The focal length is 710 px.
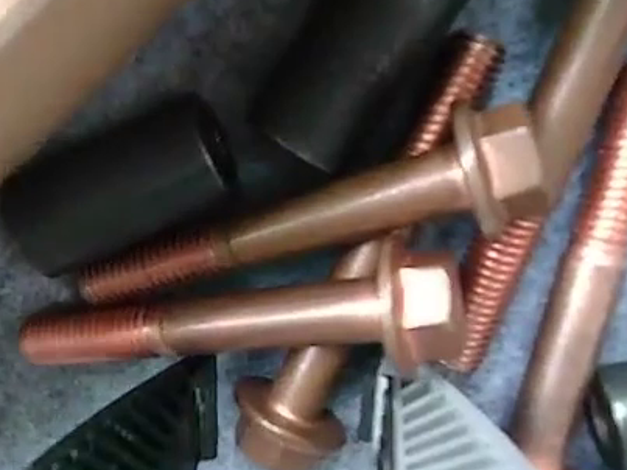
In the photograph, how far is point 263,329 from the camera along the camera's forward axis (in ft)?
0.341

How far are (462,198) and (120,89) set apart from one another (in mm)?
54

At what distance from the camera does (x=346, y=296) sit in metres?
0.101

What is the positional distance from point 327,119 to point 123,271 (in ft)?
0.134

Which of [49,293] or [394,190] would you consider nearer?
[394,190]

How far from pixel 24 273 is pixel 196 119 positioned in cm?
4.4

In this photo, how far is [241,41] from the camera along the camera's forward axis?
10.6 cm

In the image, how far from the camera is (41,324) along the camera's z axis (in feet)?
0.376

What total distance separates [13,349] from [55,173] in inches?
1.47

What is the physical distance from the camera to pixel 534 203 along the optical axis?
9.5 cm

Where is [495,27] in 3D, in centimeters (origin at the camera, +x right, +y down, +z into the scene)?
(2.6, -3.0, 10.6)

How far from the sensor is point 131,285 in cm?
11.1

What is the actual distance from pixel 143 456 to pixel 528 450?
60mm

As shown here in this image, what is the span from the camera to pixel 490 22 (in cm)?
10.6

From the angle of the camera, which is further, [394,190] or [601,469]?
[601,469]

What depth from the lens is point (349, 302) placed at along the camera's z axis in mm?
100

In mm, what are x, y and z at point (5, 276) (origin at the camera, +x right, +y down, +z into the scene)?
(-53, 7, 117)

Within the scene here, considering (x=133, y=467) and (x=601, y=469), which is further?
(x=601, y=469)

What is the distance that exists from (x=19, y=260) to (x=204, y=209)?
1.44 inches

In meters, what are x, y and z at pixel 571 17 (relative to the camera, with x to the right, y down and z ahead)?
(0.033, -0.028, 0.097)

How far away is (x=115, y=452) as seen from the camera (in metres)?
0.094
